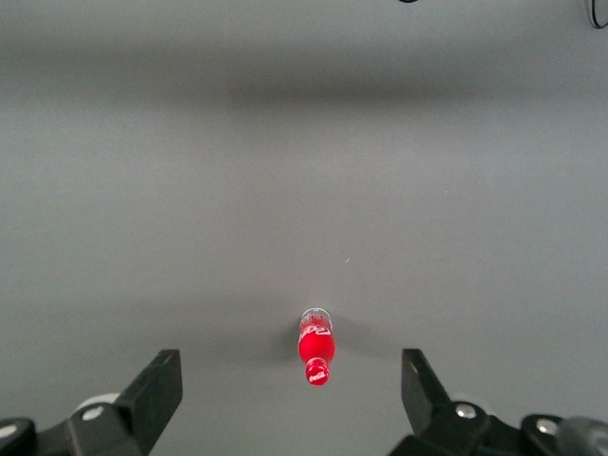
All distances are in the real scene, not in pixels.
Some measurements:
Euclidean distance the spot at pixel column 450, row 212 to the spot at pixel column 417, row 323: 19 cm.
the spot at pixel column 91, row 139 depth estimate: 61 cm.
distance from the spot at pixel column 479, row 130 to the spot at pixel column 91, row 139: 61 cm.
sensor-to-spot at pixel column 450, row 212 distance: 61 cm.
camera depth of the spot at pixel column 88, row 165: 62 cm.
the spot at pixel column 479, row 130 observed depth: 60 cm.
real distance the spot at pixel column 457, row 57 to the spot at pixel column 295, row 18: 25 cm.
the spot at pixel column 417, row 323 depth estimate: 64 cm.
